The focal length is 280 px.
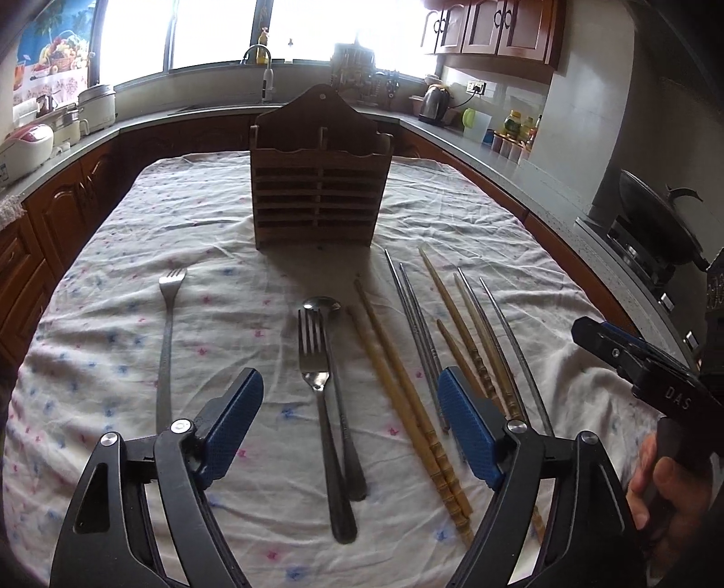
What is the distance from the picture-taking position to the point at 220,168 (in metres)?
0.483

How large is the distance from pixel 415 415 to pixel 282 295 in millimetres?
160

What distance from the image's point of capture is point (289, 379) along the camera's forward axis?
0.652 feet

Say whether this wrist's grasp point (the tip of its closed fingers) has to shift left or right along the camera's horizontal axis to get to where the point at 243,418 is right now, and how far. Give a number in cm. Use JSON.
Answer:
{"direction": "left", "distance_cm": 3.8}

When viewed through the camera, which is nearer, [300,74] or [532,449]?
[532,449]

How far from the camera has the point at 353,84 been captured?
4.231 ft

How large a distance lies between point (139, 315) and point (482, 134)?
4.855 feet

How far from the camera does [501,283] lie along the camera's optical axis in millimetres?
330

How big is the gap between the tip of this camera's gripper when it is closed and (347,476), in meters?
0.082

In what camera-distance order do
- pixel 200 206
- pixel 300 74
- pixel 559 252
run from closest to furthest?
pixel 200 206, pixel 559 252, pixel 300 74

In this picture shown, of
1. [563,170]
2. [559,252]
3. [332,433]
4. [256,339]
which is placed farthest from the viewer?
[563,170]

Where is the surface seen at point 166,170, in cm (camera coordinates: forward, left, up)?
(46.8, 39.5, 27.4)

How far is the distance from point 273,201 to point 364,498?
0.277 metres

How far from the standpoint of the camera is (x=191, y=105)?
1.252 meters

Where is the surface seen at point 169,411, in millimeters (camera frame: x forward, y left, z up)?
(159, 128, -82)

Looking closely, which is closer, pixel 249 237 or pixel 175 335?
pixel 175 335

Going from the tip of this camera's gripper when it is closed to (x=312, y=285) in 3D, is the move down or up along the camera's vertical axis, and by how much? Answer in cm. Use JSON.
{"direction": "up", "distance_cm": 4.6}

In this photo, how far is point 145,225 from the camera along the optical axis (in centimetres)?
31.7

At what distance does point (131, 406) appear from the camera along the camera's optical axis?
15.1 cm

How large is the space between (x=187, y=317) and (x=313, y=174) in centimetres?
18.5

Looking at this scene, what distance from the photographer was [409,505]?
0.140 m

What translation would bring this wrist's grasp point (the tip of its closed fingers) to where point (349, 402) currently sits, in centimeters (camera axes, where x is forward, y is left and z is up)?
(6.2, -0.1, -4.2)

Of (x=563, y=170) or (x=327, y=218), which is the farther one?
(x=563, y=170)

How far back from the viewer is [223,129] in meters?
1.029

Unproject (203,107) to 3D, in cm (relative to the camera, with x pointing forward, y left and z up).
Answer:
(116.1, 82.6, 108.0)

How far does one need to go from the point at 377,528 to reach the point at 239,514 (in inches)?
3.31

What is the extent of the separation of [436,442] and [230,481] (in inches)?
5.60
